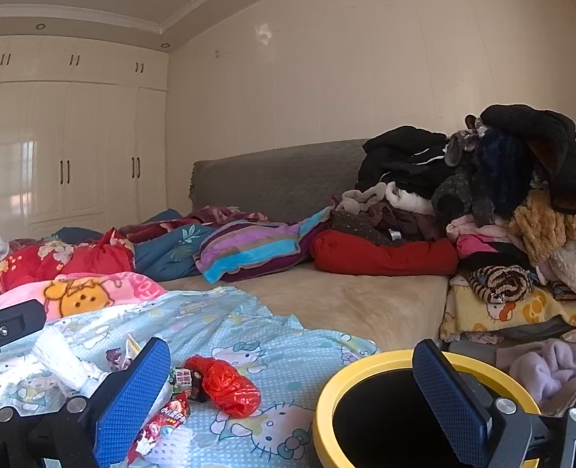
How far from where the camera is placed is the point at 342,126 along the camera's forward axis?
190.5 cm

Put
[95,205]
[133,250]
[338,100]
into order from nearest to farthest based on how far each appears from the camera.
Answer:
[133,250] < [338,100] < [95,205]

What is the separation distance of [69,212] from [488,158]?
3112 millimetres

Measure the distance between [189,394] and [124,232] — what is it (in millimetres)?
1364

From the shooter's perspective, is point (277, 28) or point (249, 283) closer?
point (249, 283)

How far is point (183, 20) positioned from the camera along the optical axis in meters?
2.341

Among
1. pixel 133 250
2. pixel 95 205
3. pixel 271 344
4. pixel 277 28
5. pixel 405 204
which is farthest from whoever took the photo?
pixel 95 205

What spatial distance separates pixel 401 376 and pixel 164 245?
0.952m

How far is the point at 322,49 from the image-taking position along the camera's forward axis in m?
1.902

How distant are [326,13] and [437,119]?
1.212m

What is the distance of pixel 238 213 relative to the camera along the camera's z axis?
5.694 ft

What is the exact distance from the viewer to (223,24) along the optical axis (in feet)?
7.968

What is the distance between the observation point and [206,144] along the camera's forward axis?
2.712 meters

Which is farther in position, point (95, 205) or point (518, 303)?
point (95, 205)

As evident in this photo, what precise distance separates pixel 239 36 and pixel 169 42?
1028 millimetres

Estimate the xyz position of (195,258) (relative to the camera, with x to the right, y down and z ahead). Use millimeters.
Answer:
(-327, 82, 1021)

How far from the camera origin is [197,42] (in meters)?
2.661

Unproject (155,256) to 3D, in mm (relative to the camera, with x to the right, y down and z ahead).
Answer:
(-485, 76, 1014)

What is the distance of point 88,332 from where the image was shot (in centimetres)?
52.1

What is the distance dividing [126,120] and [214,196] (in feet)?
4.958

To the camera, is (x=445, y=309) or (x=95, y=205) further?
(x=95, y=205)

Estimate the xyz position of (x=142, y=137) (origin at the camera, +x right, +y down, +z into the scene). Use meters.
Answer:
(-1.587, -1.083, 2.875)

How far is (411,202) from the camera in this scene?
104.3 cm
